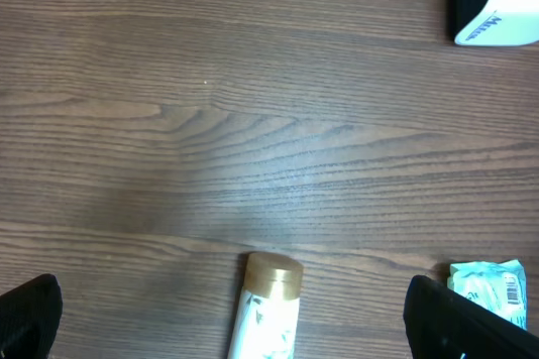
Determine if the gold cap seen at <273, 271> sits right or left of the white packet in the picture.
Left
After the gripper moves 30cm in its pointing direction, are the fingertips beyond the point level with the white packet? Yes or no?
Yes
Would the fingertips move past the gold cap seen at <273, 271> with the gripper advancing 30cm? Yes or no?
Yes
